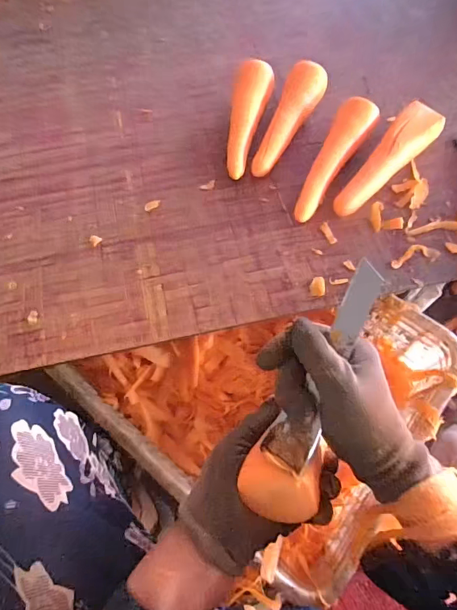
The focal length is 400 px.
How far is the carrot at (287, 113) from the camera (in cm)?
53.6
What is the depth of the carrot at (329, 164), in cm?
50.6
